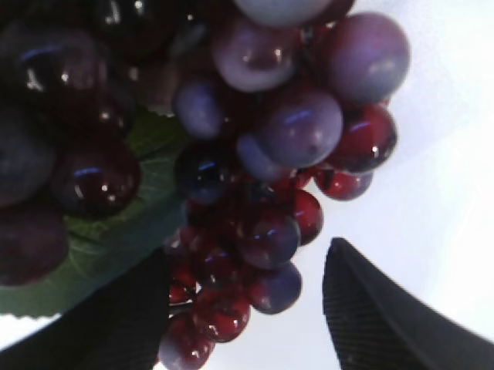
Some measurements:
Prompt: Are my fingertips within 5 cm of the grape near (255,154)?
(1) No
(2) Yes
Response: (2) Yes

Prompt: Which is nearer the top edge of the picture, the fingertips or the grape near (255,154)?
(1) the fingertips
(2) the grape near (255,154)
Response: (2) the grape near (255,154)

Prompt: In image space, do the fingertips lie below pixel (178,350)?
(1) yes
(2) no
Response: (2) no

